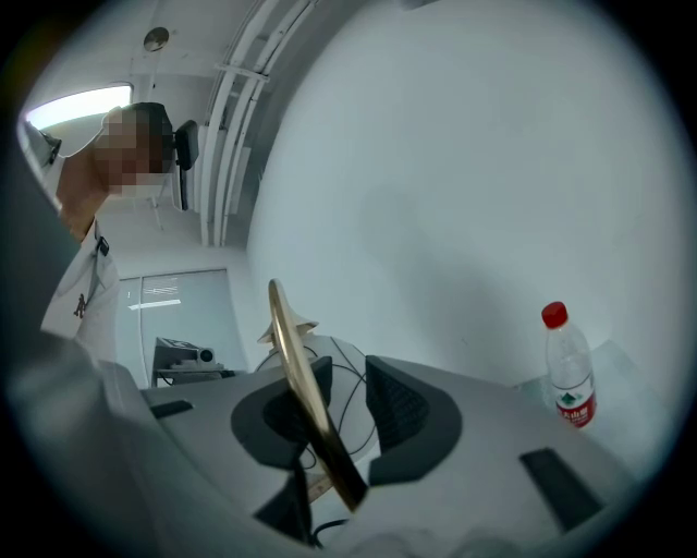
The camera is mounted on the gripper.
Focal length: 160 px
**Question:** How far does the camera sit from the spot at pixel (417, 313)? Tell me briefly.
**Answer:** Somewhere near 44.0 cm.

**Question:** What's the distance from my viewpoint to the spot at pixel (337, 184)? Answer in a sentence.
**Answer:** The camera is 62.4 cm from the spot at pixel (337, 184).

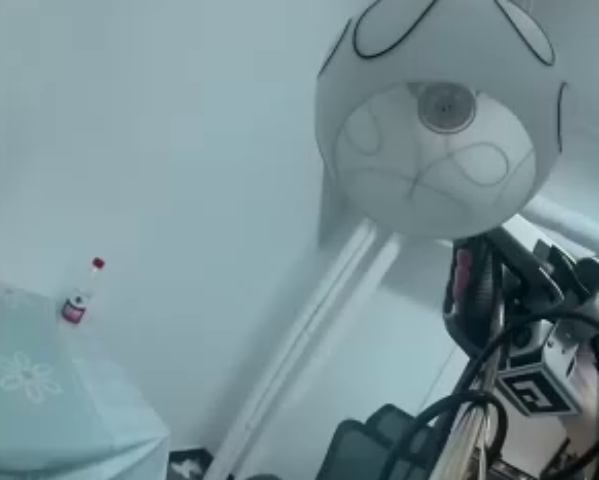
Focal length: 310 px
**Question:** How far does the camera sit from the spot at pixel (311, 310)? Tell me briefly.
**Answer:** Somewhere near 159.1 cm.

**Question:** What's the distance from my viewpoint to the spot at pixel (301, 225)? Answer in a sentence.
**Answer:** The camera is 183.1 cm from the spot at pixel (301, 225).

